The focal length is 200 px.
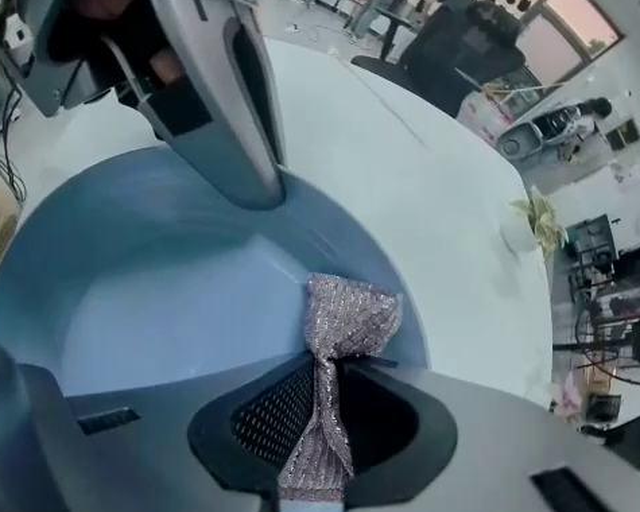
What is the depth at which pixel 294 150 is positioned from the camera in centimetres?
14.9

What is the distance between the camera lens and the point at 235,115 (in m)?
0.06

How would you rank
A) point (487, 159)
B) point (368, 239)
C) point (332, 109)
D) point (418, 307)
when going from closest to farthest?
point (368, 239)
point (418, 307)
point (332, 109)
point (487, 159)

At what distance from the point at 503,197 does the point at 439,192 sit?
183 mm

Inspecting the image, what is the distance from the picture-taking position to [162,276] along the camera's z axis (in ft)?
0.33

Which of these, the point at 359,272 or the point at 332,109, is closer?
the point at 359,272

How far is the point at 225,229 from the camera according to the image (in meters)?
0.11

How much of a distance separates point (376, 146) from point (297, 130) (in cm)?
7.9

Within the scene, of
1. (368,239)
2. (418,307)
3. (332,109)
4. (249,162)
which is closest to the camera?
(249,162)

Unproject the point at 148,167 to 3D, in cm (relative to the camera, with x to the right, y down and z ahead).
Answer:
(-9.1, -4.6, 8.5)

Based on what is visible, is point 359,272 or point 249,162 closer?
point 249,162

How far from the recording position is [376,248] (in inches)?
4.19

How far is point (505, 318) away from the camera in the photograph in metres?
0.18

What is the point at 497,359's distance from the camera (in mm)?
165

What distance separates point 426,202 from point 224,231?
179mm

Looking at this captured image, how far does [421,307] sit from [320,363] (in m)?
0.10

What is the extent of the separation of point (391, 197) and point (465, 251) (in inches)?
4.02

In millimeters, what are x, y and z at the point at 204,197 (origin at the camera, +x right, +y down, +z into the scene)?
(-66, -33, 104)

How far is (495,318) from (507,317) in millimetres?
33

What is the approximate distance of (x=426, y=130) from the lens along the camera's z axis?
22.4cm

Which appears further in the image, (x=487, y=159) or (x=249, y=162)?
(x=487, y=159)

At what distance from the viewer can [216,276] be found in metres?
0.11

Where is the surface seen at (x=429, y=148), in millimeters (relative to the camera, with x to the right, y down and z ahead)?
(133, -132, 212)
